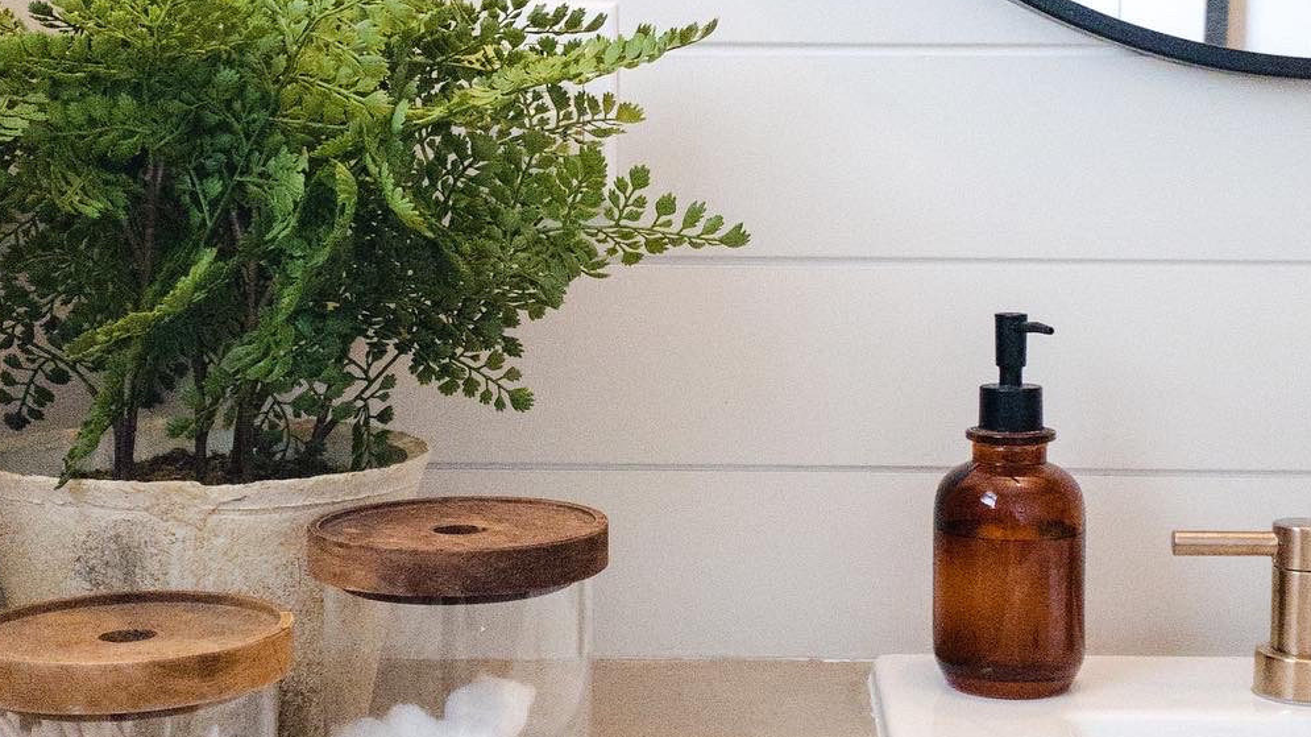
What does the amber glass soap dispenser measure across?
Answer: approx. 7.3cm
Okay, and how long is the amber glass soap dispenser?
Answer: approx. 18.8cm
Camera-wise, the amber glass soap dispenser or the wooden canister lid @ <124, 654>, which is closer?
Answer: the wooden canister lid
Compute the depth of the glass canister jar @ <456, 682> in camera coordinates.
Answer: approx. 118.8cm
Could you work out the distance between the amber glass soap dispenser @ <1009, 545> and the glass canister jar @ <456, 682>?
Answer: approx. 29.4cm
